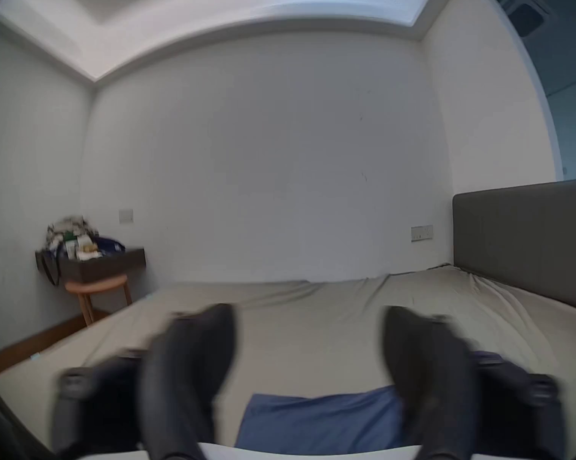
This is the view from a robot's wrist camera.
which is deeper pixel [432, 311] or pixel [160, 106]
Answer in a sentence.
The farther one is pixel [160, 106].
Quick check: how far is pixel [285, 265] from pixel [161, 48]? Roughly is fine. Tell me briefly.
Roughly 2.0 m in a straight line.
Looking at this photo, what's the depth of pixel [169, 240]? Roughly is fine. Tell me briefly.
1.4 m, roughly.
Camera distance of pixel [317, 239]? Roughly is fine. Tell me briefly.
Close to 1.3 m.
Distance of pixel [432, 311] relative to pixel [317, 239]? Roughly is fine. Tell me briefly.
About 0.8 m apart.
Report the depth value at pixel [285, 265]. Roughly is fine. Tell me briefly.
Around 1.4 m.
How far away from the viewer does pixel [214, 144] sit? Roughly is fine. Answer in a sentence.
That's 1.3 m.
